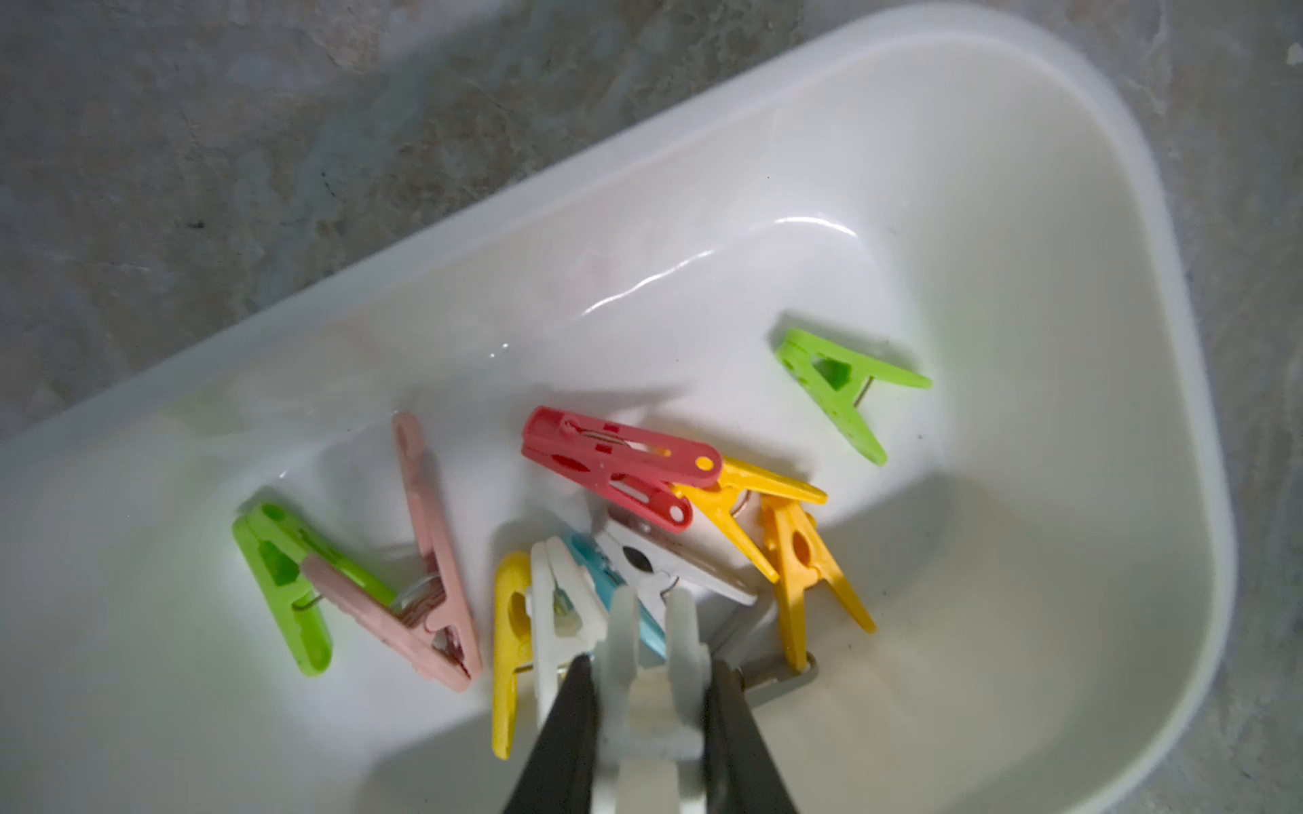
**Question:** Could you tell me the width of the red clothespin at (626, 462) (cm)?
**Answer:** 2.3 cm

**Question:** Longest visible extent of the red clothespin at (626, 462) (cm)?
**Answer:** 4.8 cm

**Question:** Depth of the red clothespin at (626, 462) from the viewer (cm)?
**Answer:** 12.9 cm

